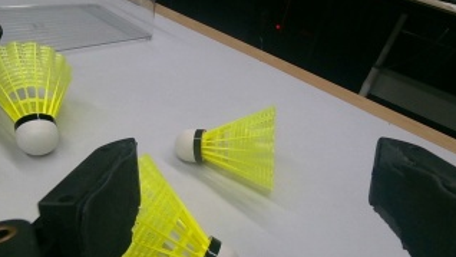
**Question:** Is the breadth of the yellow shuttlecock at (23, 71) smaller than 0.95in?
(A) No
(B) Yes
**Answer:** A

